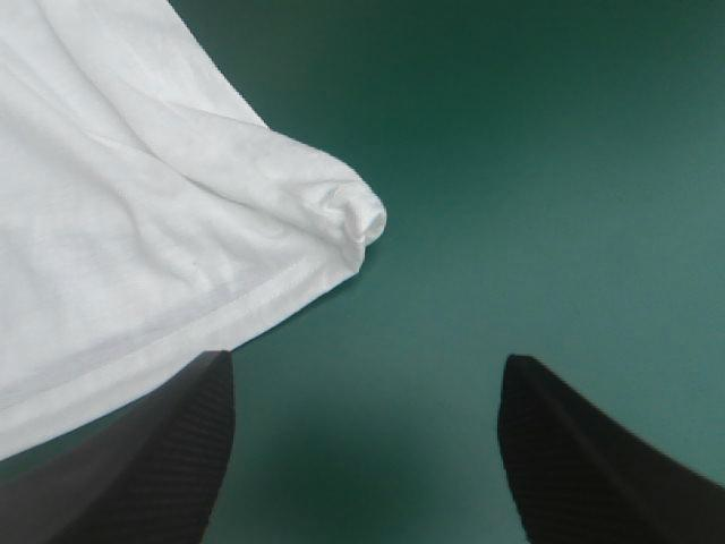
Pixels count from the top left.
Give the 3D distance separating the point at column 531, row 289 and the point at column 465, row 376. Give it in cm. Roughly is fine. approximately 5 cm
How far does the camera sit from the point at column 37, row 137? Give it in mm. approximately 251 mm
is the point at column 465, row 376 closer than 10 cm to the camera no
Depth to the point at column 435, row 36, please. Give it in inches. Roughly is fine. approximately 11 in
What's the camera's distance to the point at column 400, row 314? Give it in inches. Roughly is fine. approximately 9 in
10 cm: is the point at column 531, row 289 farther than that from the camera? yes
